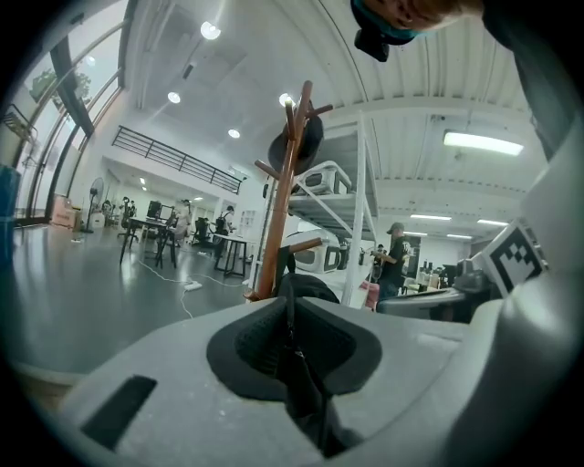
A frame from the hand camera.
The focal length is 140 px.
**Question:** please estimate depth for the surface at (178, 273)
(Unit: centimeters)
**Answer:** 186.2 centimeters.

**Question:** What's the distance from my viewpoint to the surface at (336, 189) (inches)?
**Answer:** 28.2 inches from the camera.

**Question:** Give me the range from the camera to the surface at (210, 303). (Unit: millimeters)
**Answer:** Estimated at 1394 millimeters.

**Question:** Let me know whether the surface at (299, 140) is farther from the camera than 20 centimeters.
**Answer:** yes

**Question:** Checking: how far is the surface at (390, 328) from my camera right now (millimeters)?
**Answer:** The surface at (390, 328) sits about 51 millimeters away.

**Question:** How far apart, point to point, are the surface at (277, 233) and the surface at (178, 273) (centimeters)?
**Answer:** The distance is about 254.8 centimeters.

